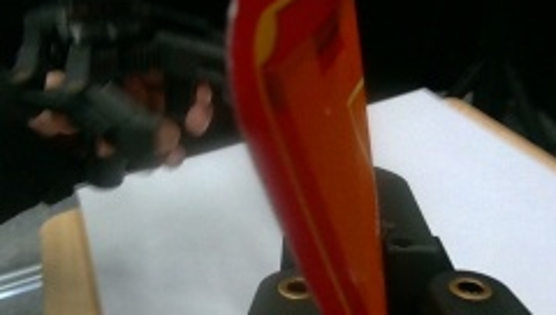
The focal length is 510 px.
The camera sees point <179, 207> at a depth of 57 cm.
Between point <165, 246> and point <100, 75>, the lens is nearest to point <100, 75>.
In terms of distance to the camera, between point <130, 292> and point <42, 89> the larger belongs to point <130, 292>.
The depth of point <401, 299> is 8 cm.
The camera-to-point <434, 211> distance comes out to 52 cm.
